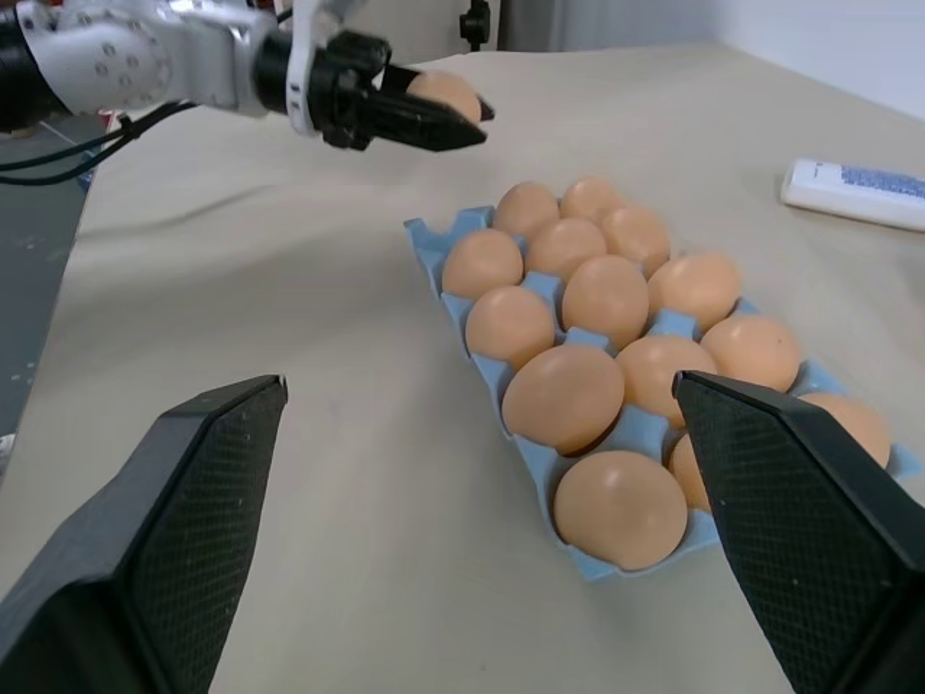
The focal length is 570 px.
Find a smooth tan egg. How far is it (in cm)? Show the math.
Position in the image: (617, 505)
Edge pixels: (561, 482), (682, 533)
Apparent span = √((682 − 561)² + (533 − 482)²) = 131 px
True span ≈ 4.4 cm
Depth = focal length × true span / apparent span = 570 × 4.4 / 131 = 19.1 cm
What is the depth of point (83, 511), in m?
0.061
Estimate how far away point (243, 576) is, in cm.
8.2
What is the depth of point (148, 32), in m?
0.289
